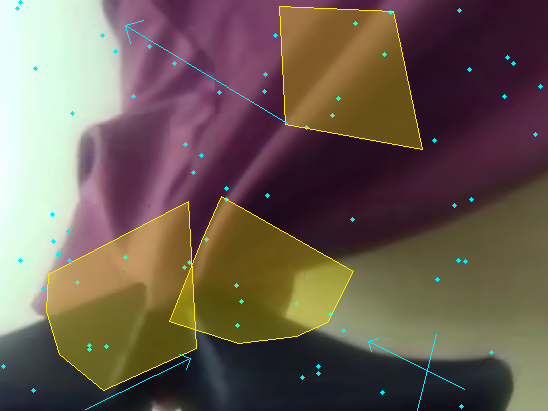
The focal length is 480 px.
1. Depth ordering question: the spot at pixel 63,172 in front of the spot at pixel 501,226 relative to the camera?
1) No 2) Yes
1
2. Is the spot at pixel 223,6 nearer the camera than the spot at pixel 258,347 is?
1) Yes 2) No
2
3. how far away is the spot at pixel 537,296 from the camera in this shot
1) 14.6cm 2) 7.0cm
1
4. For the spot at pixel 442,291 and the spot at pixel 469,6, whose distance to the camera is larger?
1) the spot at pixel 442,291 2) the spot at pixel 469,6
1
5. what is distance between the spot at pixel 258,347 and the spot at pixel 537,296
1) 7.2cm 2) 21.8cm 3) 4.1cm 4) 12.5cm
4
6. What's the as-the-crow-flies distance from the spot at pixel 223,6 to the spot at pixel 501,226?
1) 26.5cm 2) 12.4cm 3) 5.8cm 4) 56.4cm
2
